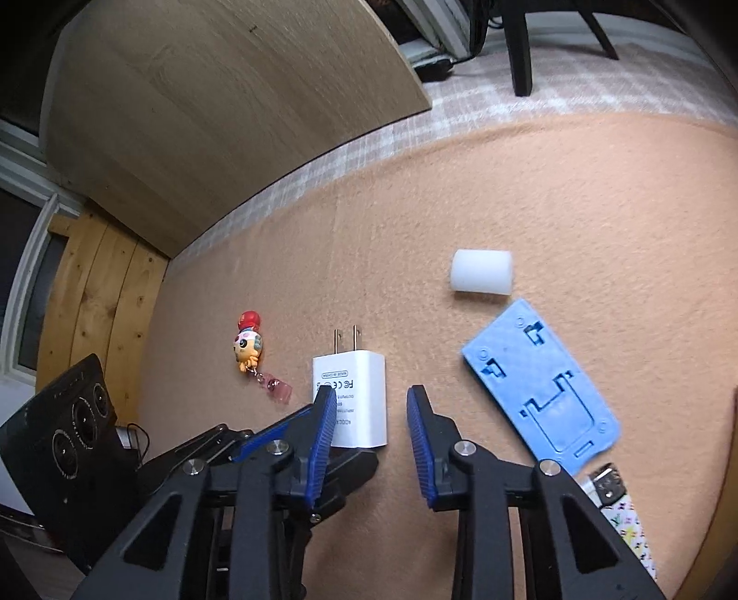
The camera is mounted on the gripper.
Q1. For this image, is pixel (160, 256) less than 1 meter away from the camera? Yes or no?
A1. yes

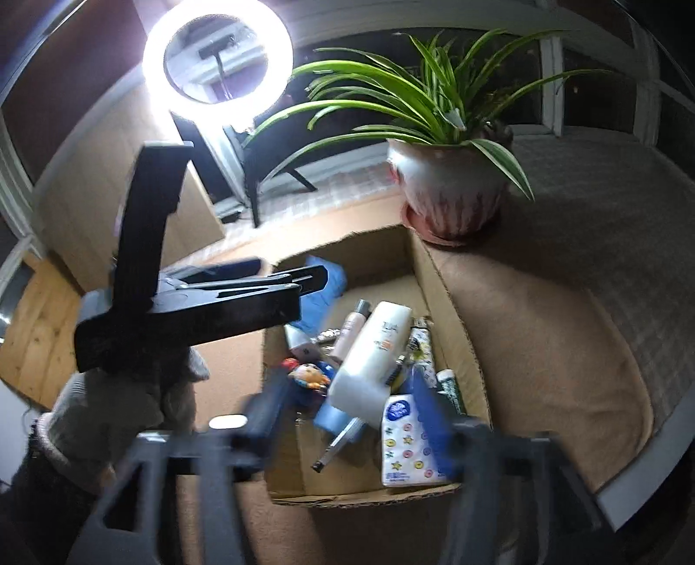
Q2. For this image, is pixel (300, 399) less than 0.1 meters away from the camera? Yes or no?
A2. no

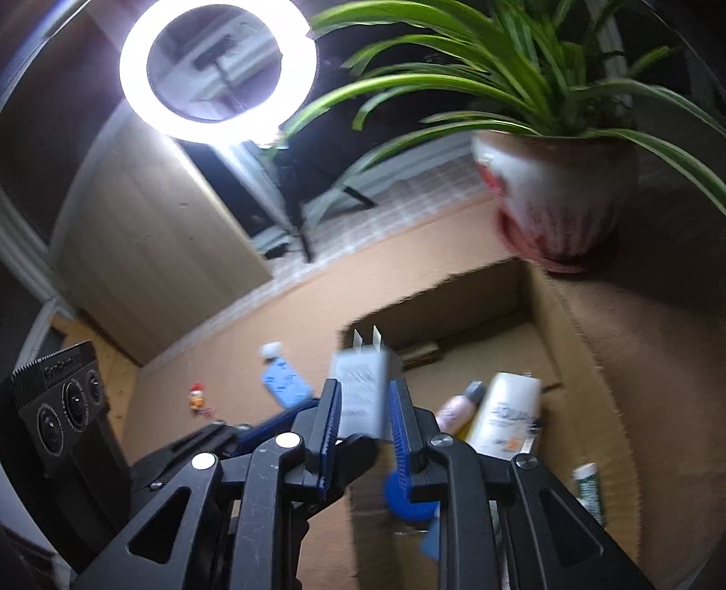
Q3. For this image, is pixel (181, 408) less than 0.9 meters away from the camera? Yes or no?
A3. yes

